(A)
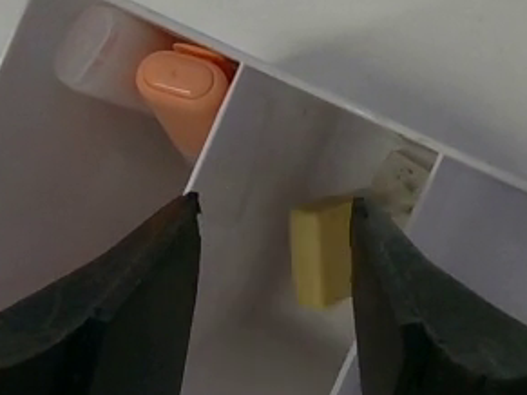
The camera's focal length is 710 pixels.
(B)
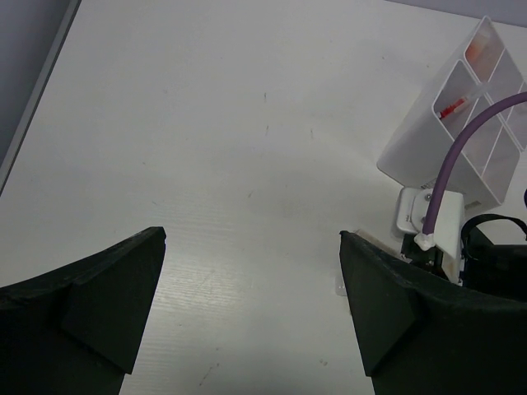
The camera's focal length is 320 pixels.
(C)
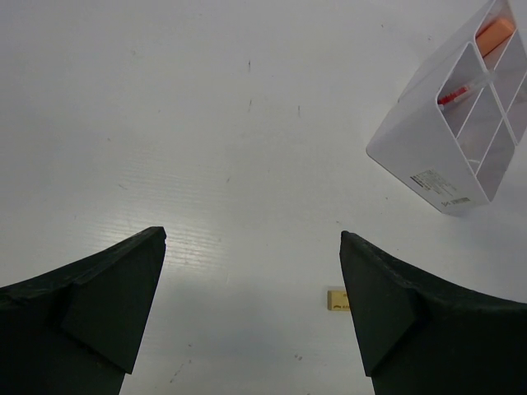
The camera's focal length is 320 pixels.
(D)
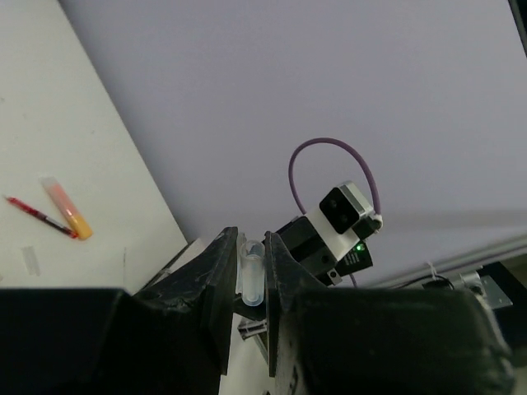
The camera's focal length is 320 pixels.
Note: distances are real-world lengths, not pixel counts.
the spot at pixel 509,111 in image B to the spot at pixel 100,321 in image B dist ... 50.1 cm
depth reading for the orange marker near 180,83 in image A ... 17.3 cm
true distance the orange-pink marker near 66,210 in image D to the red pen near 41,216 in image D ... 4.3 cm
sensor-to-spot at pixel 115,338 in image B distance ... 10.3 cm
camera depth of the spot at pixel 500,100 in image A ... 25.9 cm
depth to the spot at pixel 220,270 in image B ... 37.5 cm
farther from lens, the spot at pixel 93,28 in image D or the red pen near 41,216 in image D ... the spot at pixel 93,28 in image D
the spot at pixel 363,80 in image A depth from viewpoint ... 27.4 cm
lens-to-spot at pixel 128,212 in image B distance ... 38.4 cm
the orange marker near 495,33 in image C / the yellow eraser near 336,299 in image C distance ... 36.5 cm
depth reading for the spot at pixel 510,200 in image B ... 47.1 cm
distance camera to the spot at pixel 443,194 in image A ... 18.1 cm
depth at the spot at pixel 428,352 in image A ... 7.4 cm
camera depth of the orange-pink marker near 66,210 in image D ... 53.6 cm
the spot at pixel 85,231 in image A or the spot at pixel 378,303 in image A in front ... the spot at pixel 378,303 in image A
